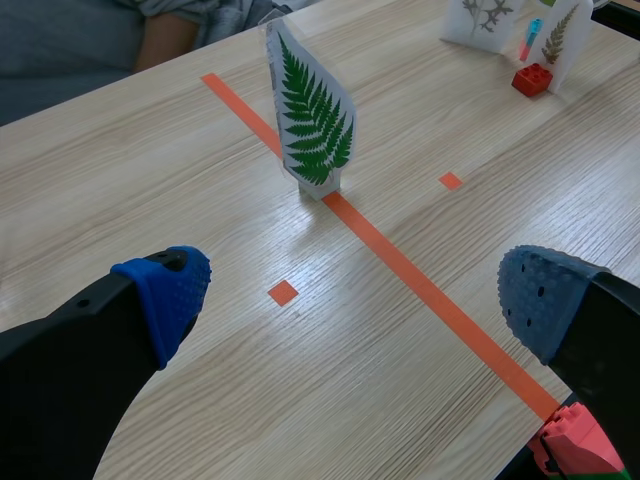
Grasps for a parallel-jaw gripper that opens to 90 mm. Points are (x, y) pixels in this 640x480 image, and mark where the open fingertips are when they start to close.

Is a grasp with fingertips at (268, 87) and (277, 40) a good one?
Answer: Yes

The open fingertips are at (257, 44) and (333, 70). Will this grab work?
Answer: Yes

